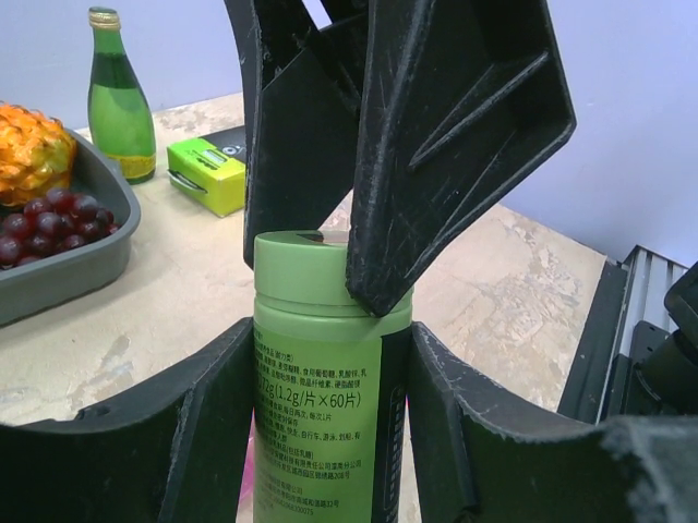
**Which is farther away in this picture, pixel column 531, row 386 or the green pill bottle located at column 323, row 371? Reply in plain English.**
Pixel column 531, row 386.

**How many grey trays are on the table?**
There is one grey tray.

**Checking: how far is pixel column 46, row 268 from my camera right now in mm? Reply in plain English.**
About 321 mm from the camera.

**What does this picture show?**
Black gripper fingers are around a light green bottle with printed text, above a pale tabletop that also holds a tray of fruit, a glass bottle and a small box.

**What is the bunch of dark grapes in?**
A grey tray

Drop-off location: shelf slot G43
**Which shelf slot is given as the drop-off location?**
Slot G43

